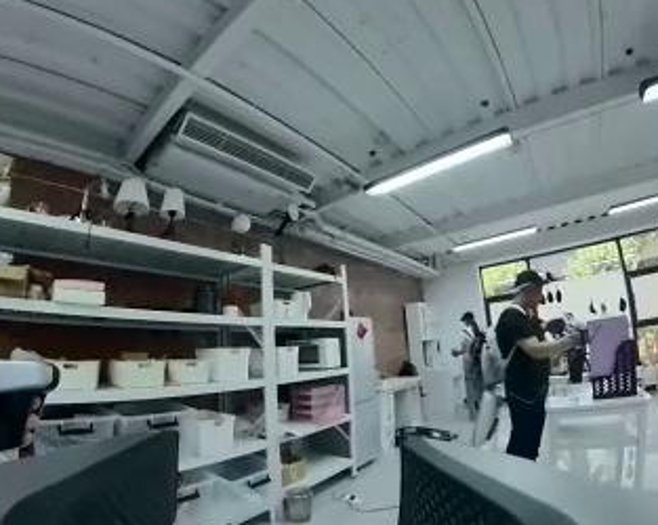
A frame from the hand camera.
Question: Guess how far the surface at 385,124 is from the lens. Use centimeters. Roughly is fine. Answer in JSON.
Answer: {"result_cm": 253}

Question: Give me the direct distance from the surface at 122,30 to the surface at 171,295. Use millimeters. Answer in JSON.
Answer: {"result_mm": 1865}

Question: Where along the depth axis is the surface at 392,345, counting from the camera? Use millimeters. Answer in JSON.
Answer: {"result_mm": 5020}

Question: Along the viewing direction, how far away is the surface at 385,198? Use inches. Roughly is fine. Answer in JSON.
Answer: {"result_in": 153}

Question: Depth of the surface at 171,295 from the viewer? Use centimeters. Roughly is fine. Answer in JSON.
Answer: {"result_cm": 230}

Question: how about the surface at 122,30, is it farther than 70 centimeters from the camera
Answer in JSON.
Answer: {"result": true}

